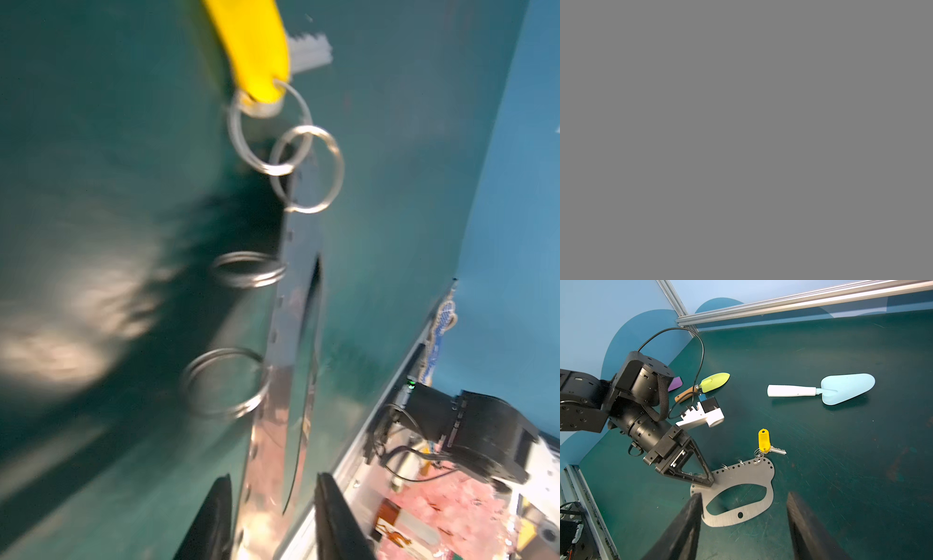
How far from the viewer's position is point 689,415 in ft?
0.898

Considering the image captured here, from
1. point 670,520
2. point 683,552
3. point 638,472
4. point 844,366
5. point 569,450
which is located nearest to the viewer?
point 683,552

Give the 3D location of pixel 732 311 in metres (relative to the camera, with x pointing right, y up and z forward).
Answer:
(-0.052, 0.379, 0.572)

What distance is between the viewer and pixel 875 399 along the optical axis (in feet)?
0.970

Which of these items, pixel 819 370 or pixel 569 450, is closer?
pixel 819 370

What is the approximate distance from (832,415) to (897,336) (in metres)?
0.235

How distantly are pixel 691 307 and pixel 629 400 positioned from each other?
663 mm

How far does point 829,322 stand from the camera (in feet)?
1.497

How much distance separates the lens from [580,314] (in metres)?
0.494

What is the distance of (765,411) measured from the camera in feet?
1.221

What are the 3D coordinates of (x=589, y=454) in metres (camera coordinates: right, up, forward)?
(-0.548, -0.110, 0.555)

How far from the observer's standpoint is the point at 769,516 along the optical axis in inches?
10.40

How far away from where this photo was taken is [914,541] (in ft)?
0.653

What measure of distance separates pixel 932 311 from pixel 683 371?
0.724 m

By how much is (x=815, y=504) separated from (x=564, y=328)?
81.7 centimetres

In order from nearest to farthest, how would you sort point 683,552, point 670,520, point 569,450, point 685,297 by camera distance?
point 683,552 < point 670,520 < point 569,450 < point 685,297

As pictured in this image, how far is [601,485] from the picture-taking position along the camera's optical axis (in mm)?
449

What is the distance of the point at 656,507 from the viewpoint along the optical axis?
348 millimetres

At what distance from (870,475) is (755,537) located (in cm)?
19.0

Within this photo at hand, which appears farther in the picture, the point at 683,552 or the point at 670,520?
the point at 670,520

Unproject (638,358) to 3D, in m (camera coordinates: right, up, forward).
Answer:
(-0.156, 0.084, 0.222)

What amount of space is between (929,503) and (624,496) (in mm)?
558

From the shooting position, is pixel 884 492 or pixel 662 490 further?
pixel 662 490
